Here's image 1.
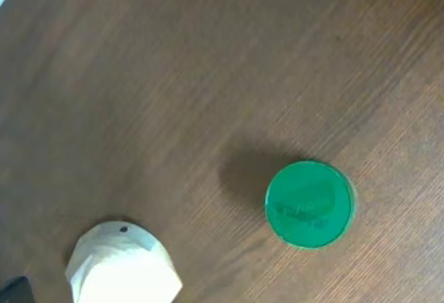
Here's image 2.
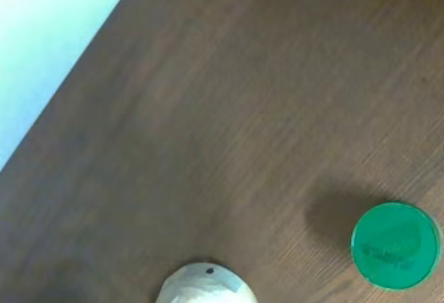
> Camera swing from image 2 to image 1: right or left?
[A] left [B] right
B
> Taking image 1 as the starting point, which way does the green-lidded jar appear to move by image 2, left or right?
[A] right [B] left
A
